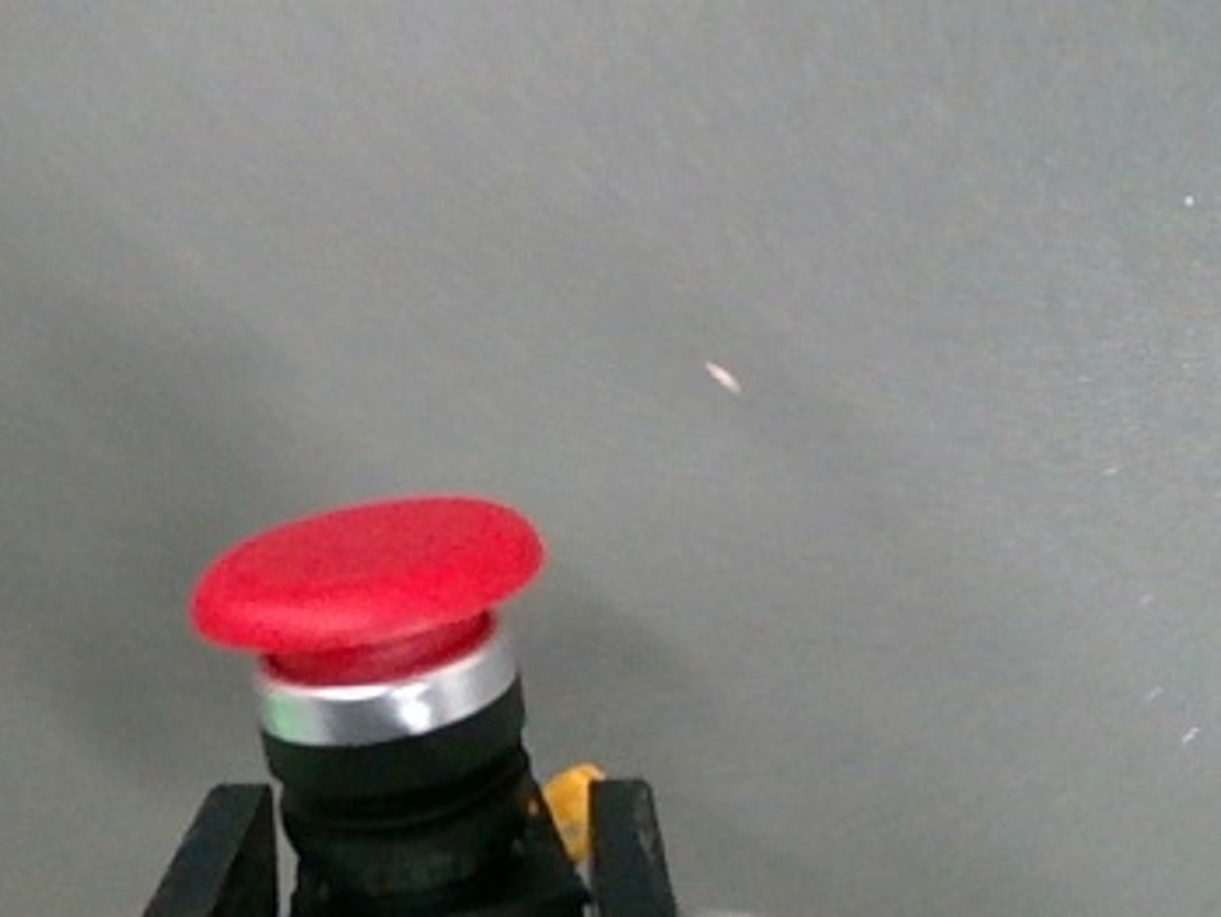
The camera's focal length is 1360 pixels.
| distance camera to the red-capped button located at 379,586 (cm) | 14 |
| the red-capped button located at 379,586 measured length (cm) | 4 |
